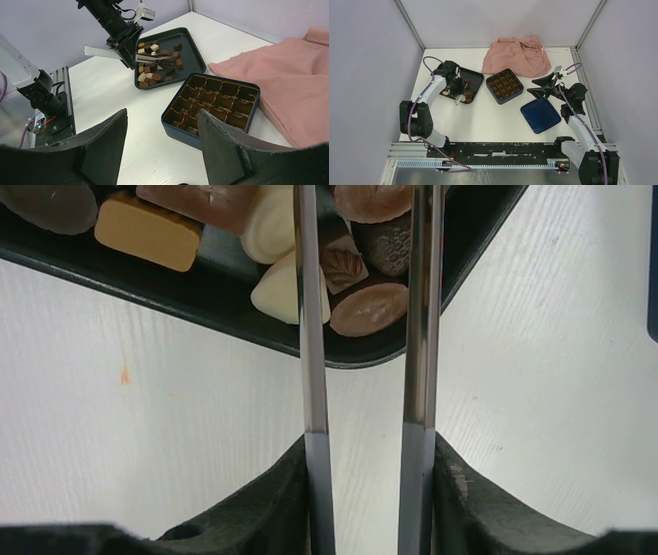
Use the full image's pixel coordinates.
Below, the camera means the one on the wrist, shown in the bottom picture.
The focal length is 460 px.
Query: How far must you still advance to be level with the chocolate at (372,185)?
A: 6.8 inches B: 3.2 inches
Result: B
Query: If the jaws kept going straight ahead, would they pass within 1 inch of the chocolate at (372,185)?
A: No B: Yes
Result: A
